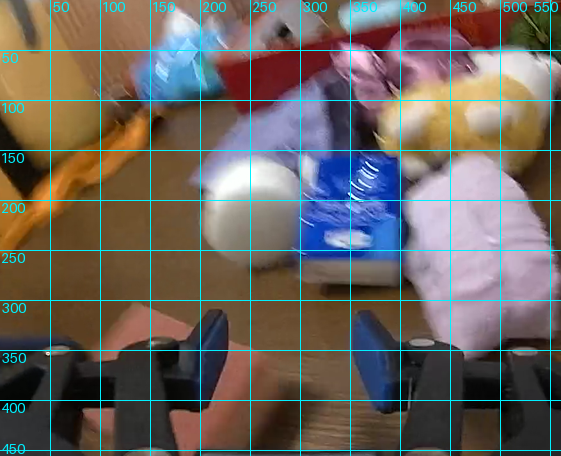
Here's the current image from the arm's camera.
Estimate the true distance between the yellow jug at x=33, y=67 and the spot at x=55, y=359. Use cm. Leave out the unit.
59
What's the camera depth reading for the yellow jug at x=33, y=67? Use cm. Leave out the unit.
55
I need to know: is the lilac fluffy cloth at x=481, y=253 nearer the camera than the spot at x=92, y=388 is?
Nope.
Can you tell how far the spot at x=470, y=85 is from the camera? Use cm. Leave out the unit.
26
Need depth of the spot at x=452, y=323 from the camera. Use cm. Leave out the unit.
19
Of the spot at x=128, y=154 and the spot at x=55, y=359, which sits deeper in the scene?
spot at x=128, y=154
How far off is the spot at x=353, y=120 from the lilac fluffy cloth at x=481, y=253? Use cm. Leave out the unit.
18
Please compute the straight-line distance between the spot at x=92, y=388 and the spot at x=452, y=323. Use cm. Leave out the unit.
15
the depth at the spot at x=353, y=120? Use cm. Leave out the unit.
34
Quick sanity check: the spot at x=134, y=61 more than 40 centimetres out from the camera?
Yep.
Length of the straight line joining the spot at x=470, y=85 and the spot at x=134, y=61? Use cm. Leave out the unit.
57
